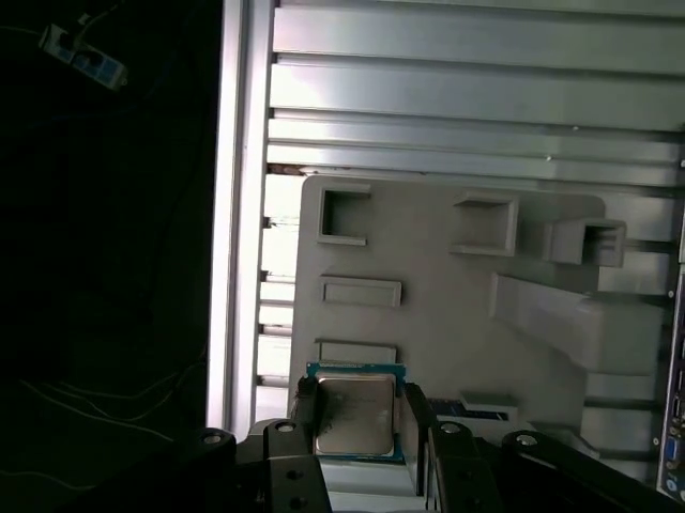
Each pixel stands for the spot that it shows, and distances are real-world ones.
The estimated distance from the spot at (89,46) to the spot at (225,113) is 109.5 centimetres.
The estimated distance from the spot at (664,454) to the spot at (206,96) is 117.9 centimetres.
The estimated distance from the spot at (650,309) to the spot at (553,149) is 17.4 centimetres.
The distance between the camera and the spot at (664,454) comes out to 30.2 centimetres.
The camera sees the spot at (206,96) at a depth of 113.3 centimetres.
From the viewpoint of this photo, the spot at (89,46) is 110.9 centimetres away.
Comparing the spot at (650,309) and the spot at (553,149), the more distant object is the spot at (553,149).
